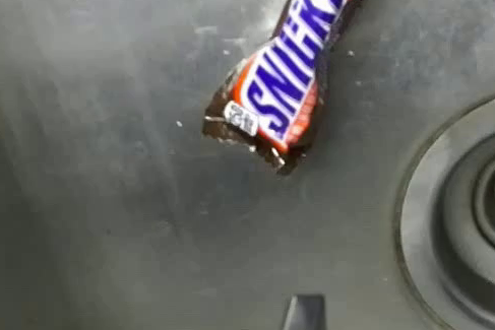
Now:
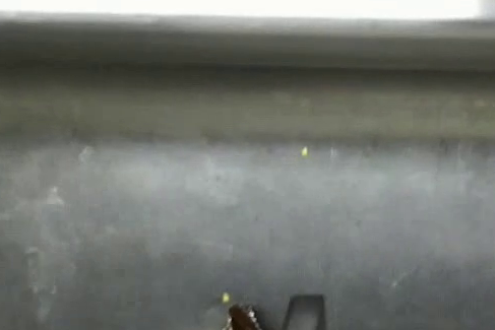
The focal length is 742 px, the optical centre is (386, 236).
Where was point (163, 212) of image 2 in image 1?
out of view
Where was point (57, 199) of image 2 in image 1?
out of view
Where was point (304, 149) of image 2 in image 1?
out of view
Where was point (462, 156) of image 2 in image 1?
out of view
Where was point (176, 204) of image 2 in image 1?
out of view
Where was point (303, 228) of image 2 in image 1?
out of view
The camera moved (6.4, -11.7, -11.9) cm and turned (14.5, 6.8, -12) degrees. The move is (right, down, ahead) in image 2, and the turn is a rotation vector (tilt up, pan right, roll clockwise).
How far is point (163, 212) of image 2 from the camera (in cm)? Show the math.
Match in image 1: out of view, so can't triangulate
Estimated depth ≈ 35.9 cm
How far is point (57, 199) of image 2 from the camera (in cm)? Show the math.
Match in image 1: out of view, so can't triangulate
Estimated depth ≈ 35.7 cm
